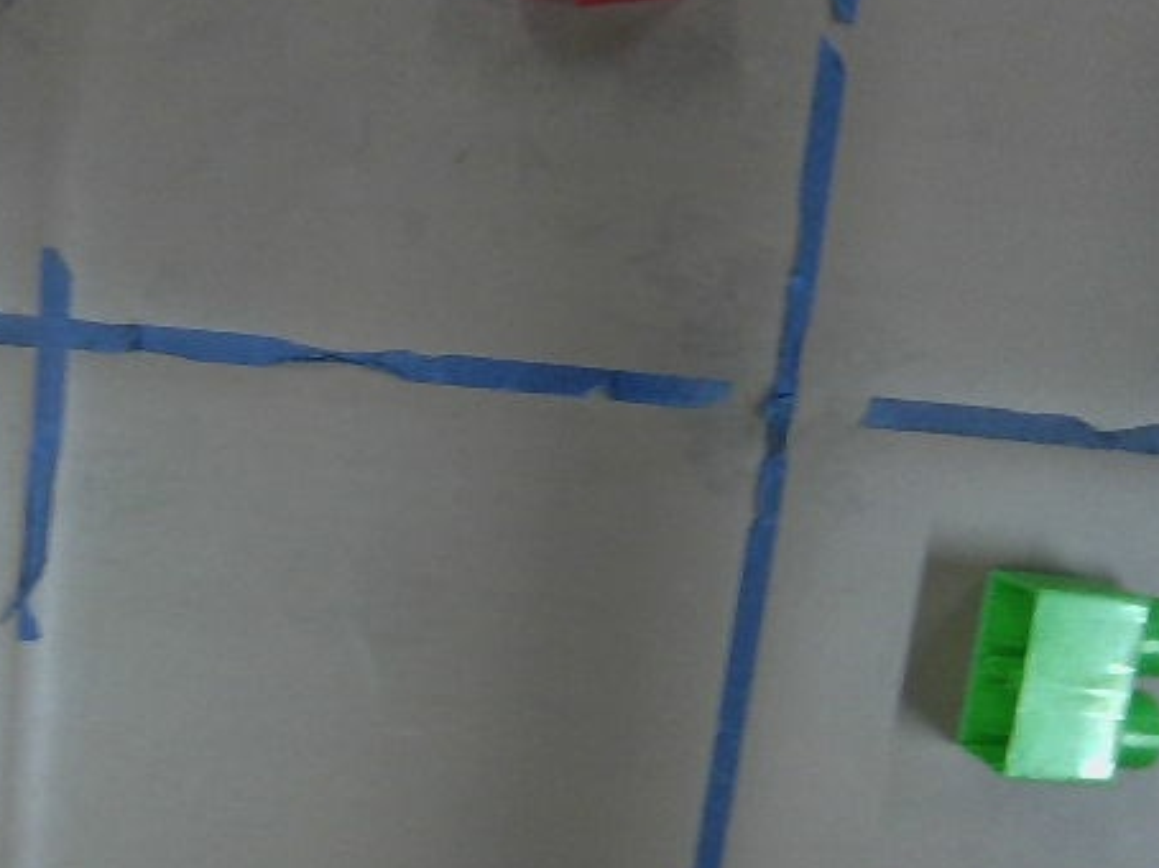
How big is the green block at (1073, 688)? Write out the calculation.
Real size: about 6.4 cm
Endpoints: (1056, 779), (1093, 584)
Size in the image = sqrt((1093 - 1056)^2 + (779 - 584)^2) = 198 px
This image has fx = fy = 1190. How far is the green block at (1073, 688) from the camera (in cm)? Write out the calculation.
Depth = focal length * real size / size in the image = 1190 * 6.4 / 198 = 38.5 cm
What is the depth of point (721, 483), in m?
0.40
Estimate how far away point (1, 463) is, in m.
0.39
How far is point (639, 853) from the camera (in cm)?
41.7
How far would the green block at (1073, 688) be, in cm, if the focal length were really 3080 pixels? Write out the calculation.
Depth = focal length * real size / size in the image = 3080 * 6.4 / 198 = 99.6 cm
